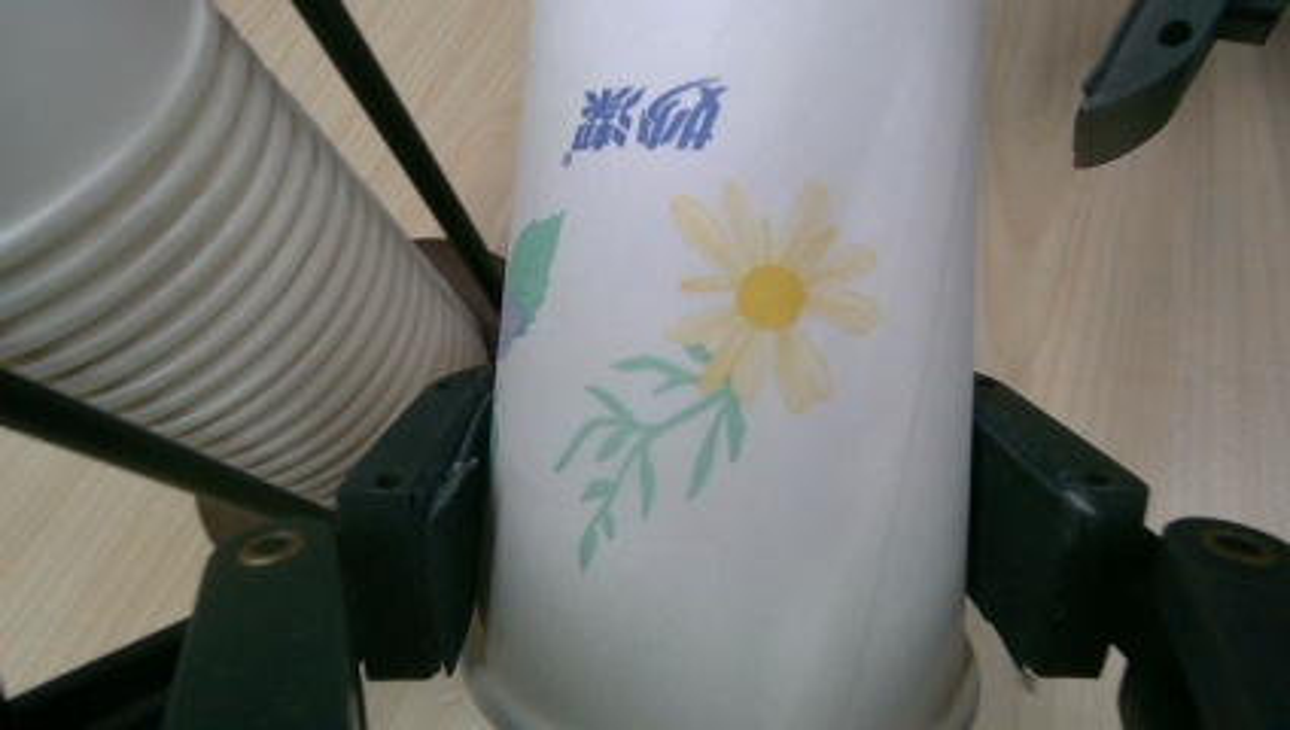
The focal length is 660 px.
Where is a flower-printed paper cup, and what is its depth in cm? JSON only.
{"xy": [737, 348], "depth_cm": 5.5}
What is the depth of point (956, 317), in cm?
6.2
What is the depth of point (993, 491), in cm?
6.9
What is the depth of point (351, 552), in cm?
6.2
